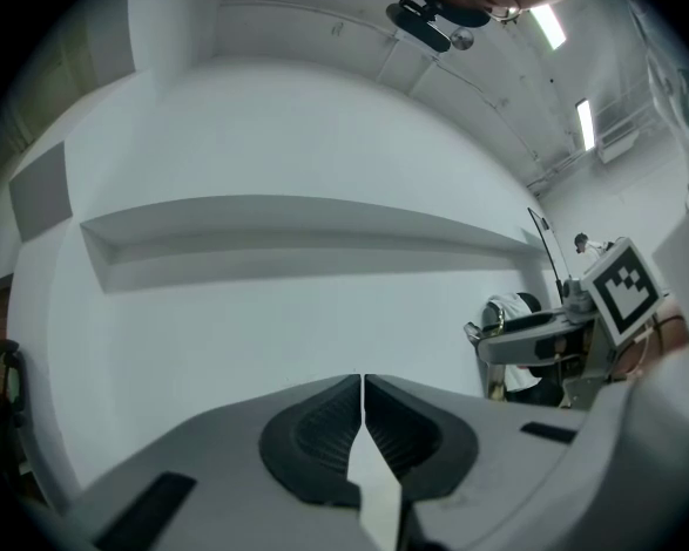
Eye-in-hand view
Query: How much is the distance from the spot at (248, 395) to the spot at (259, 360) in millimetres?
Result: 96
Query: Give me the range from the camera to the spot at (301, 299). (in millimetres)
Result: 485
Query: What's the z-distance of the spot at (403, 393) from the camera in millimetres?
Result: 74
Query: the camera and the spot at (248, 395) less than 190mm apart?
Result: No
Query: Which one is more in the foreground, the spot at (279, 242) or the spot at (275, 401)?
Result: spot at (275, 401)
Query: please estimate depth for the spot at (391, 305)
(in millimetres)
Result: 569
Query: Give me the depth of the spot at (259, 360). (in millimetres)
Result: 400
